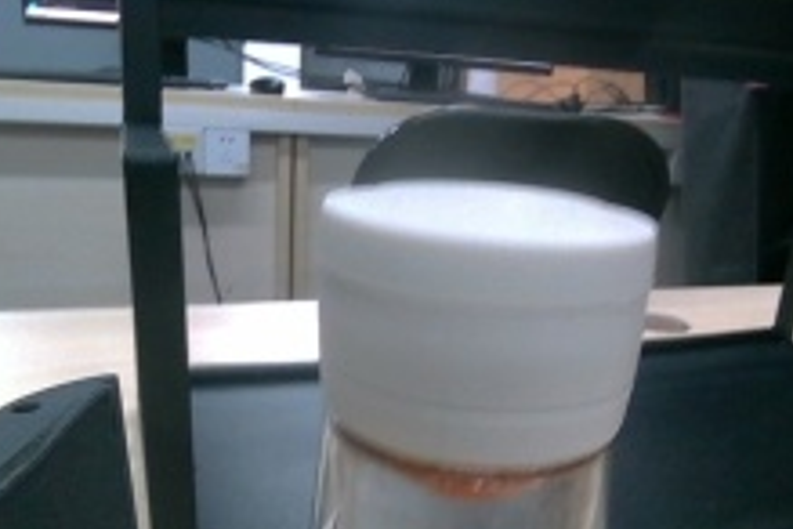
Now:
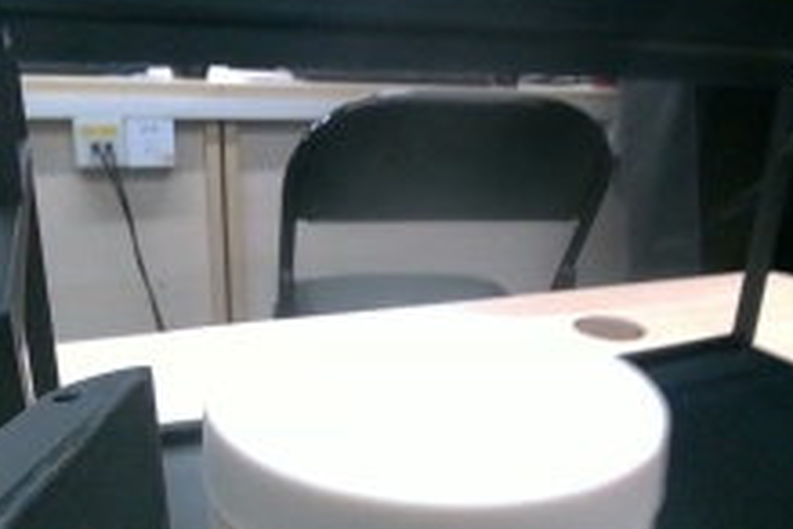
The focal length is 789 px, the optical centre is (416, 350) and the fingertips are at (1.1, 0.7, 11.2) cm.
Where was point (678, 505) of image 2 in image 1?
[709, 456]
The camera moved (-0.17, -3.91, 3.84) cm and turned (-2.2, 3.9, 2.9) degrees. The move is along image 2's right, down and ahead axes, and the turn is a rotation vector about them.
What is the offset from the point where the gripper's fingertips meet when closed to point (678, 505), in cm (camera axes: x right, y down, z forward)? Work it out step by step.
Same point in image 1: (709, 456)
Lens distortion: small
Without the rotation = (709, 456) rotated by (2.2, -3.9, -2.9) degrees = (652, 410)
Shift in y = 410 − 505 = -95 px
Pixels from centre = 410 − 350 = 60 px
Depth = (focal length × move down − pixels from centre × move ahead) ÷ shift = (789 × (-3.91) − 60 × 3.84) ÷ (-95) = (-3084.99 − 230.4) ÷ (-95) = -3315.39 ÷ (-95) = 34.9 cm
Right of the camera = (x − centre x) × depth ÷ focal length = (678 − 416) × 34.9 ÷ 789 = 11.6 cm
Down from the camera = (y − centre y) × depth ÷ focal length = (505 − 350) × 34.9 ÷ 789 = 6.9 cm
Offset = (right, down, depth) − fingertips = (11.6, 6.9, 34.9) − (1.1, 0.7, 11.2) = (10.5, 6.2, 23.7) cm
If I closed now, would that point be between the fingertips? no
